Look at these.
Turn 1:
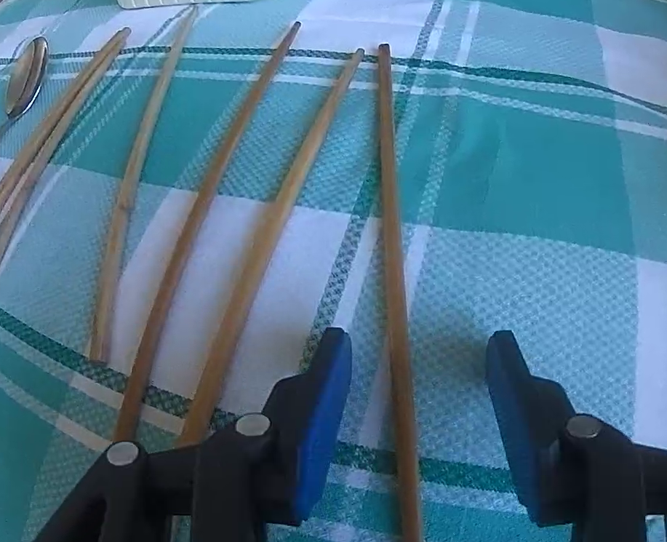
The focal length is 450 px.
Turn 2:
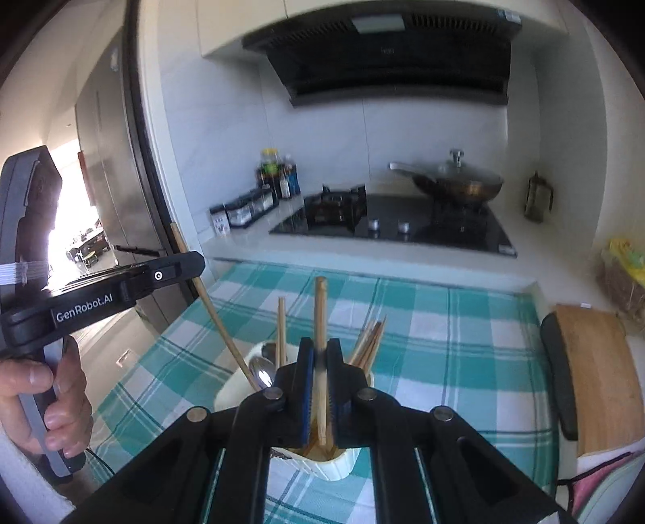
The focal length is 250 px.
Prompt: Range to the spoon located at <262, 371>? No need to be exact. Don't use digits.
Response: twelve inches

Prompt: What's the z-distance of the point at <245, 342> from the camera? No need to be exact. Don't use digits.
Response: nineteen inches

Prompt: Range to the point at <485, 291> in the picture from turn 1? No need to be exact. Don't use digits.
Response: five inches

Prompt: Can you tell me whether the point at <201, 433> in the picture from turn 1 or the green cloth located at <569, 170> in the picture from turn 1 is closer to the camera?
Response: the point at <201, 433> in the picture from turn 1

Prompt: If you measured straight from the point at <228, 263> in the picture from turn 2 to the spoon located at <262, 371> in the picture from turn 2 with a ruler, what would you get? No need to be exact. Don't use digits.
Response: twenty-three inches

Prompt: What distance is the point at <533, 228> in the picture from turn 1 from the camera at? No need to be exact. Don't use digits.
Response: six inches

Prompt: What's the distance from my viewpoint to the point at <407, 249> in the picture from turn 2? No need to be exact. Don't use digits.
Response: twenty-four inches

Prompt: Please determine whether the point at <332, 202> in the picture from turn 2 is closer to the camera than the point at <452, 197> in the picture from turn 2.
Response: no

